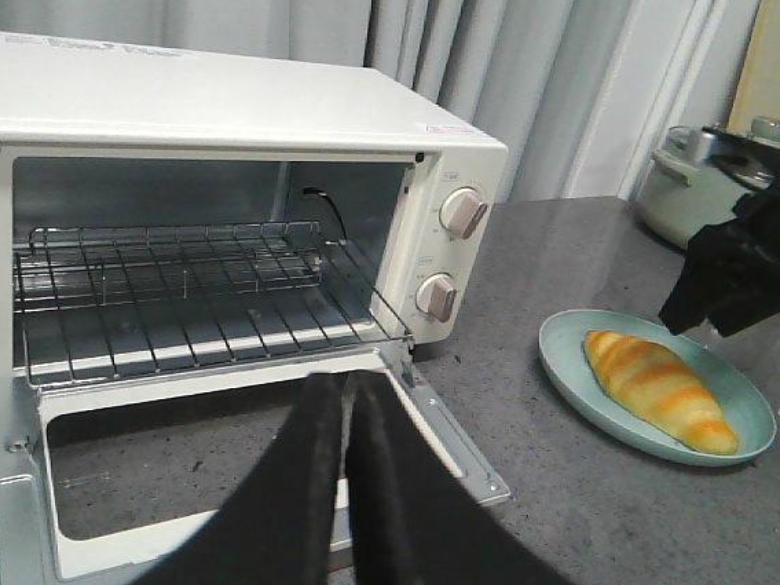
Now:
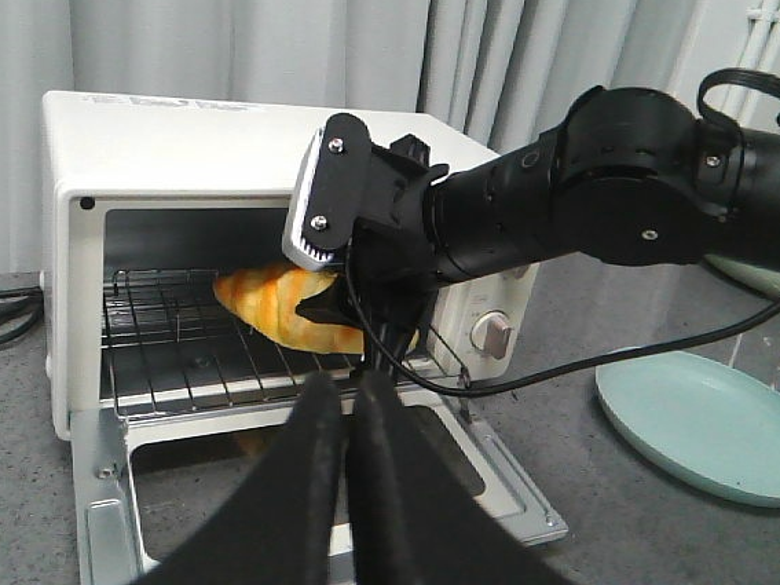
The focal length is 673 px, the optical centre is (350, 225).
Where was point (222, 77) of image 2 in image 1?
[154, 24]
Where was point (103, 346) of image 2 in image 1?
[16, 310]
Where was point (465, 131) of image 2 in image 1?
[413, 87]
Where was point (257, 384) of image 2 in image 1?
[189, 350]
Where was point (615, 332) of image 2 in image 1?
[558, 296]
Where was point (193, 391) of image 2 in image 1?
[116, 358]
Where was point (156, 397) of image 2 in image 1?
[74, 364]
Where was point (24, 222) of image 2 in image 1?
out of view
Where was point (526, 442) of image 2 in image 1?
[468, 406]
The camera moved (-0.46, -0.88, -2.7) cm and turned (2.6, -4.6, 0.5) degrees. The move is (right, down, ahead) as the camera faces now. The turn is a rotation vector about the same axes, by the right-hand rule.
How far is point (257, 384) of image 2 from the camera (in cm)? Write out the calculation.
Same point in image 1: (189, 350)
Lens distortion: small
Corrected for the turn = (189, 350) rotated by (-2.6, 4.6, -0.5) degrees = (245, 381)
Parallax in x = 245 - 257 = -12 px
Pixels from centre = 245 - 350 = -105 px
Depth = (focal length × move right - pixels from centre × move ahead) / parallax = (673 × (-0.46) - (-105) × (-2.7)) / (-12) = (-309.58 - 283.5) / (-12) = -593.08 / (-12) = 49.4 cm
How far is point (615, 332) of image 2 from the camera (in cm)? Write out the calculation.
Same point in image 1: (558, 296)
Lens distortion: small
Corrected for the turn = (558, 296) rotated by (-2.6, 4.6, -0.5) degrees = (621, 327)
Parallax in x = 621 - 615 = 6 px, too small to triangulate
Depth ≈ 72.4 cm
